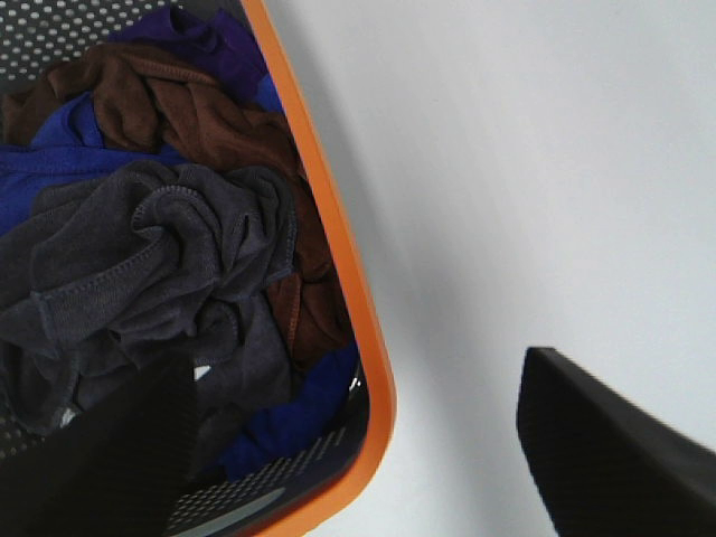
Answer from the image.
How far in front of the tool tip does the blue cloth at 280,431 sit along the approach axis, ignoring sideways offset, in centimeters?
19.9 cm.
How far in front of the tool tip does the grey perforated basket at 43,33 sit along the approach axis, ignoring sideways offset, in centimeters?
34.3 cm.
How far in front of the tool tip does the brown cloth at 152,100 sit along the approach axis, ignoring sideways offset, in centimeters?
31.4 cm.
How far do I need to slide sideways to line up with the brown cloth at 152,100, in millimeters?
143 mm to the left.
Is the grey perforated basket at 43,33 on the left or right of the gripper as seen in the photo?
Left.
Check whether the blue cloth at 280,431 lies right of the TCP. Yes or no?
No.
